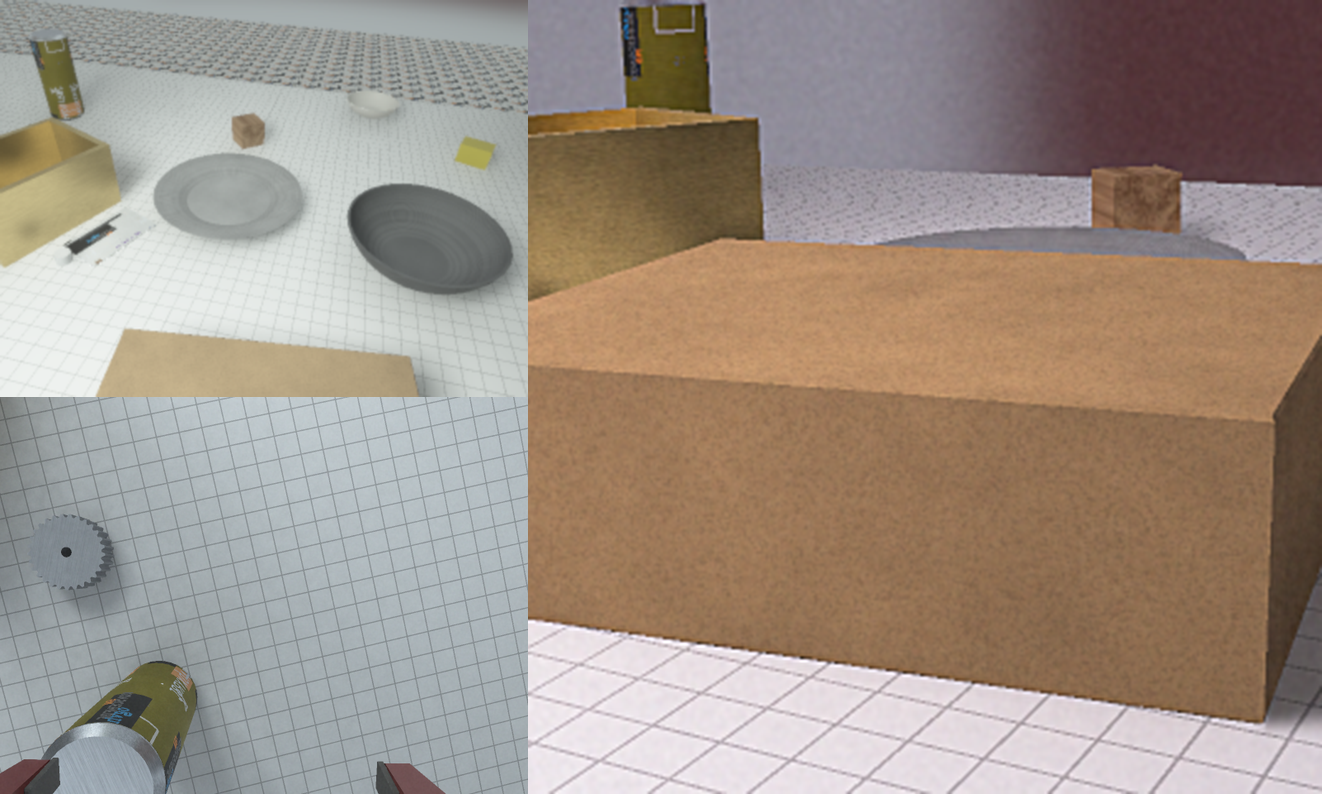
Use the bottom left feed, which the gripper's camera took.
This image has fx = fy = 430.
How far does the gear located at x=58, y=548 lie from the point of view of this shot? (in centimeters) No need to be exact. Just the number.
28
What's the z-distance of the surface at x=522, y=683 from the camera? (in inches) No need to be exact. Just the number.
13
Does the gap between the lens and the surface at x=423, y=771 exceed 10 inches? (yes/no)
Yes.
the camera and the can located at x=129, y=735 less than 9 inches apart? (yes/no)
Yes.
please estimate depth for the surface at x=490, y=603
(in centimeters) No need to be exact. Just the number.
32
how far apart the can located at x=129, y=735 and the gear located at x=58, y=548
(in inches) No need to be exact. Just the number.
6
